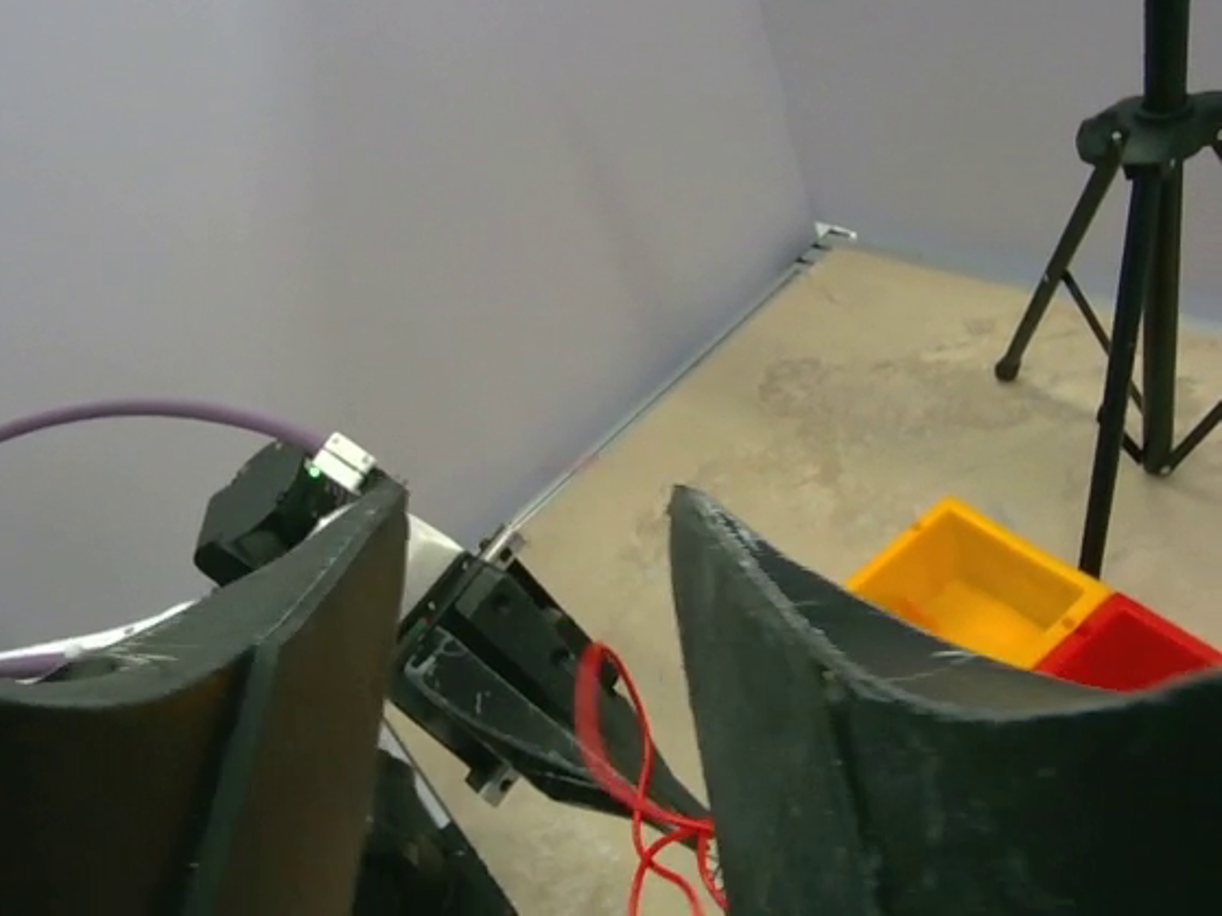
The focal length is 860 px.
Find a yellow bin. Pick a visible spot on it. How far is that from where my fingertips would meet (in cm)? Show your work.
Where the fingertips would meet: pixel (531, 508), depth ≈ 14.9 cm
Yellow bin: pixel (956, 576), depth ≈ 62.4 cm
Forward = object depth − fingertip depth = 62.4 − 14.9 = 47.5 cm
Right of the fingertips ≈ 30.6 cm
Down from the fingertips ≈ 10.7 cm
Straight-line distance = √(forward² + right² + down²) = √(47.5² + 30.6² + 10.7²) = 57.5 cm
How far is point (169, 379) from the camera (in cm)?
69.6
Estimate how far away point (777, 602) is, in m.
0.09
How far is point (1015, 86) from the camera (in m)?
0.74
